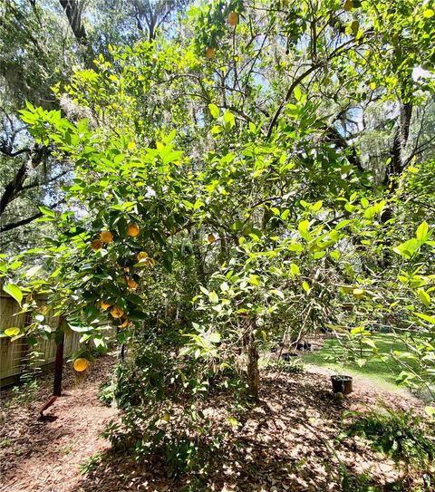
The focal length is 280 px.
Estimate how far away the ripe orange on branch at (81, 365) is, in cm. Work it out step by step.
Opposite edges: (72, 364), (88, 364)
True span ≈ 7.5 cm
Apparent span = 88 − 72 = 16 px
Depth = focal length × true span / apparent span = 280 × 7.5 / 16 = 131.2 cm
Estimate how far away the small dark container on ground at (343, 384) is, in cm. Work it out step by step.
Opposite edges: (331, 385), (352, 385)
True span ≈ 30.7 cm
Apparent span = 352 − 331 = 21 px
Depth = focal length × true span / apparent span = 280 × 30.7 / 21 = 409.3 cm
